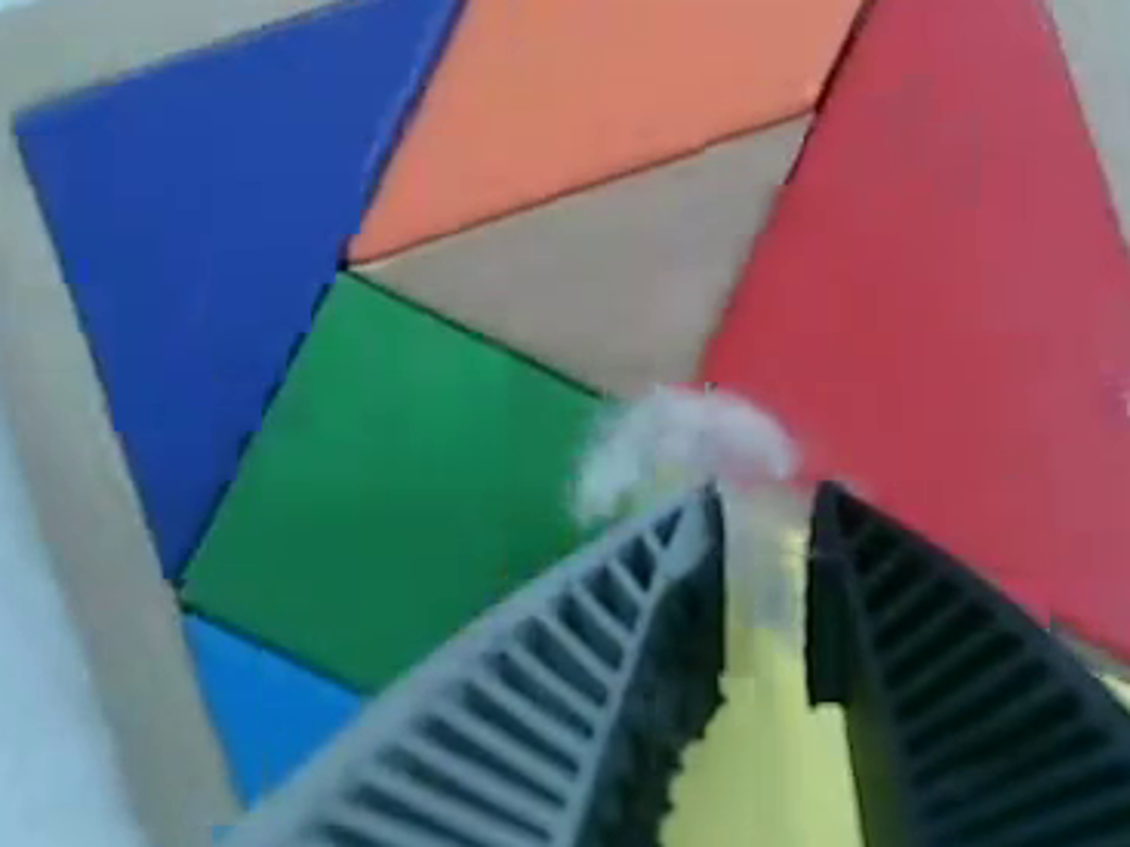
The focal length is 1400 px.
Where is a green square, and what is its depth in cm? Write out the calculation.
Position in the image: (386, 485)
Edges: (321, 673), (489, 344)
Size in pixels = √((489 - 321)² + (673 - 344)²) = 369 px
Actual size ≈ 3.4 cm
Depth = focal length · actual size / size in pixels = 1400 · 3.4 / 369 = 12.9 cm
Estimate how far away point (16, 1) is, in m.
0.132
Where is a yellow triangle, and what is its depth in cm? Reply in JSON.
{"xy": [740, 839], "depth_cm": 13.3}
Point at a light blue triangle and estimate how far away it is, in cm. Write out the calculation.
Position in the image: (269, 703)
Edges: (214, 714), (326, 679)
Size in pixels = √((326 - 214)² + (714 - 679)²) = 117 px
Actual size ≈ 1.1 cm
Depth = focal length · actual size / size in pixels = 1400 · 1.1 / 117 = 13.2 cm
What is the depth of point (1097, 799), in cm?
9.2
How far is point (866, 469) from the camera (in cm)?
13.0
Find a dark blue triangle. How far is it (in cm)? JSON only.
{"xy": [207, 223], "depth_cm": 12.7}
